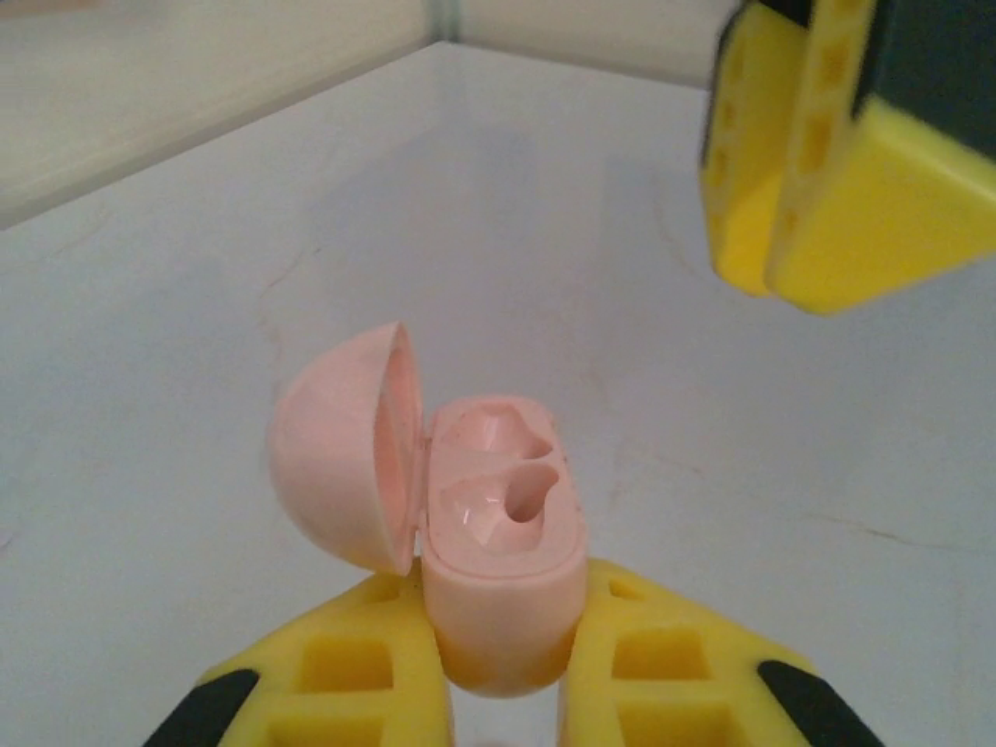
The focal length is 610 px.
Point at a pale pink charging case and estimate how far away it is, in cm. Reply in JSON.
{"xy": [483, 483], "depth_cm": 8.3}
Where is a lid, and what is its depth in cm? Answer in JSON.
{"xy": [344, 439], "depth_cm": 6.6}
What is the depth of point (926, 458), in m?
0.273
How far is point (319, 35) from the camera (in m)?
0.650
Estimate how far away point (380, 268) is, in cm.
39.7
